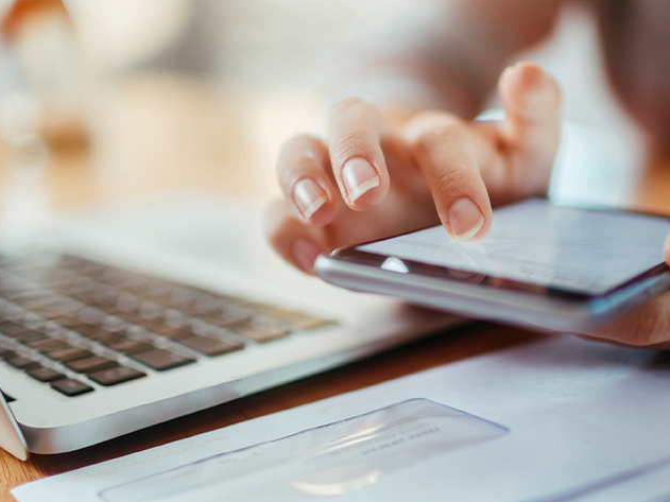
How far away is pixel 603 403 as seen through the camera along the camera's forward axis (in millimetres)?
267

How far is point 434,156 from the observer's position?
0.34 metres

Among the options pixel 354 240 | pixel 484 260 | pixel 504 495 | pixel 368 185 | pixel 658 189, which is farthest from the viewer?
pixel 658 189

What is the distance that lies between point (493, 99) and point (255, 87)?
5.23 feet

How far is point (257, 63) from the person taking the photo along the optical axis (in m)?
2.31

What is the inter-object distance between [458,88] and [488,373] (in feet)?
1.54

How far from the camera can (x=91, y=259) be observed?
0.52 m

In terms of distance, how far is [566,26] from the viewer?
2.97 feet

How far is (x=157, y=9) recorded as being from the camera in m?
2.55

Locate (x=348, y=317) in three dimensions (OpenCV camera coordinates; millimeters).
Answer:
(7, 34, 362)

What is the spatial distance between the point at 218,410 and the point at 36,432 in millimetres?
70

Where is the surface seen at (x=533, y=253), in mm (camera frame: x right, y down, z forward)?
(79, 1, 282)

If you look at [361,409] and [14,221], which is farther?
[14,221]

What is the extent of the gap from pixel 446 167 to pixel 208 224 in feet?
1.09

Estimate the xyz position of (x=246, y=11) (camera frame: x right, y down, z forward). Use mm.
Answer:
(-279, -763, 2302)

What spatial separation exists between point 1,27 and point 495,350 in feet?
2.80

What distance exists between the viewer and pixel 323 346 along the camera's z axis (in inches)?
12.9

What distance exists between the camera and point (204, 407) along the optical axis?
0.93 feet

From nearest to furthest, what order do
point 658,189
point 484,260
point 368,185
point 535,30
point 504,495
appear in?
point 504,495
point 484,260
point 368,185
point 658,189
point 535,30

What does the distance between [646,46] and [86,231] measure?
1.90 feet

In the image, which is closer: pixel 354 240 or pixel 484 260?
pixel 484 260

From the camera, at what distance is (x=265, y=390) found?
306 mm

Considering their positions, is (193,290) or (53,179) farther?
(53,179)
